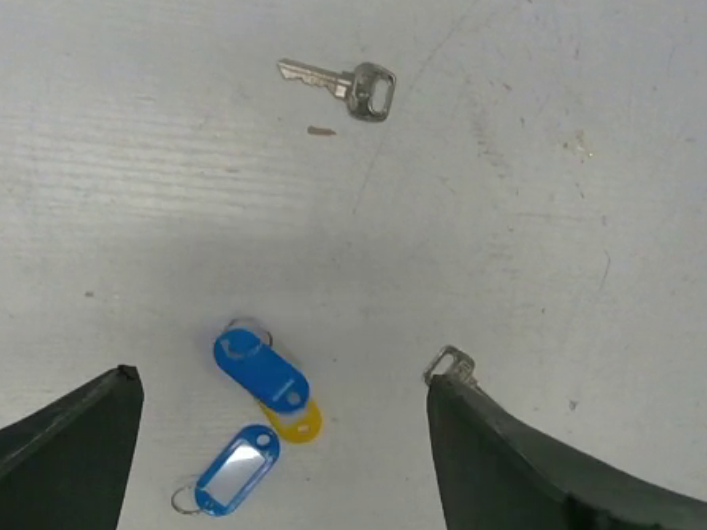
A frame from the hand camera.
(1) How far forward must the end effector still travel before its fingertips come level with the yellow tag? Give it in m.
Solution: Approximately 0.062 metres.
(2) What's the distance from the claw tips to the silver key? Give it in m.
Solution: Approximately 0.175 metres.
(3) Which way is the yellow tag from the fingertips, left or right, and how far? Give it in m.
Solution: 0.002 metres to the right.
